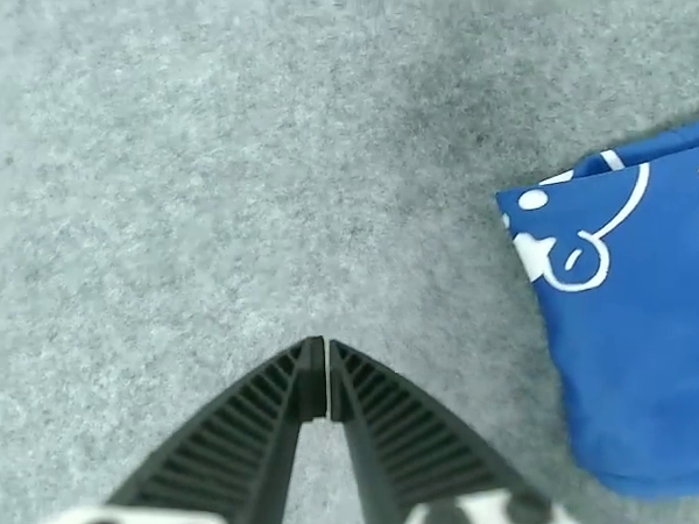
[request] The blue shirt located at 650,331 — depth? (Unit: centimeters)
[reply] The range from the camera to the blue shirt located at 650,331 is 23.3 cm.
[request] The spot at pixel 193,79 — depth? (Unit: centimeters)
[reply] The range from the camera to the spot at pixel 193,79 is 28.5 cm.
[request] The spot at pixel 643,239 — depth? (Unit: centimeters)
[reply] The range from the camera to the spot at pixel 643,239 is 23.4 cm.
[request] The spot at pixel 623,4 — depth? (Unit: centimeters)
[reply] The range from the camera to the spot at pixel 623,4 is 26.2 cm.
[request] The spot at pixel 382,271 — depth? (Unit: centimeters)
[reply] The range from the camera to the spot at pixel 382,271 is 27.1 cm.
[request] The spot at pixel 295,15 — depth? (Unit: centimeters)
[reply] The range from the camera to the spot at pixel 295,15 is 28.0 cm.
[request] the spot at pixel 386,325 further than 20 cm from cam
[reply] yes
